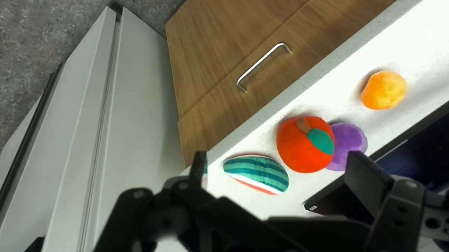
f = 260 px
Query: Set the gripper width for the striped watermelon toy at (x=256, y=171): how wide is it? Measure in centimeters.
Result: Close to 5.2 cm.
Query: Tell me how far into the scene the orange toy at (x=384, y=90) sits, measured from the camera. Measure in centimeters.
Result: About 33.3 cm from the camera.
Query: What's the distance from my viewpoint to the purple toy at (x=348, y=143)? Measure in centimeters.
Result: 37.0 cm.
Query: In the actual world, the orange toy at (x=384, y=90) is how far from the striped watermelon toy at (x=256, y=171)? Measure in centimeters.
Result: Best guess: 20.3 cm.
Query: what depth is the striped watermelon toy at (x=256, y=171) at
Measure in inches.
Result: It's roughly 15.1 in from the lens.
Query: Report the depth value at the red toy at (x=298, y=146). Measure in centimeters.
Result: 34.2 cm from the camera.
